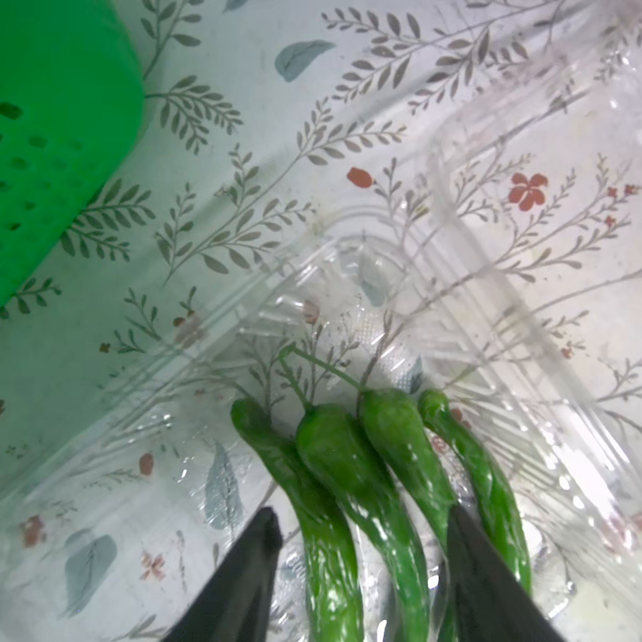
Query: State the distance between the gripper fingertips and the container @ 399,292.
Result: Estimated at 7.5 cm.
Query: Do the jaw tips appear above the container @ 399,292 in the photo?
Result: No.
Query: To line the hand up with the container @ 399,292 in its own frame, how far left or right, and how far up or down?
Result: It's 1.6 cm right and 3.5 cm up.
